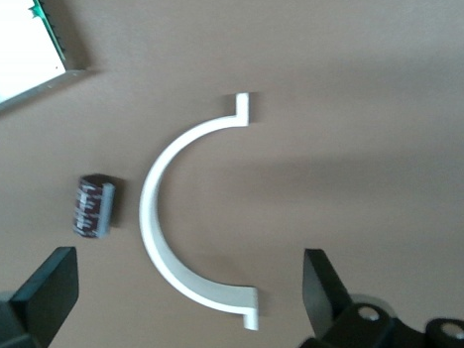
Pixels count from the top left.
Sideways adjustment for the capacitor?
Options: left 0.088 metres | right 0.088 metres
left 0.088 metres
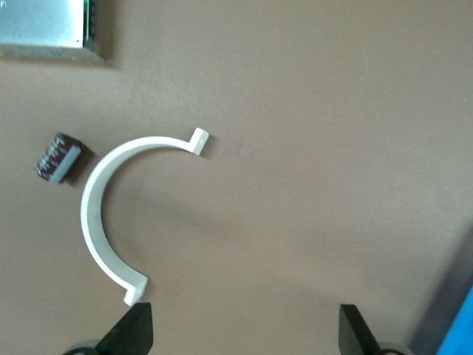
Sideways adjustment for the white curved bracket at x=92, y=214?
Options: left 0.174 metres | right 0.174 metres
left 0.174 metres
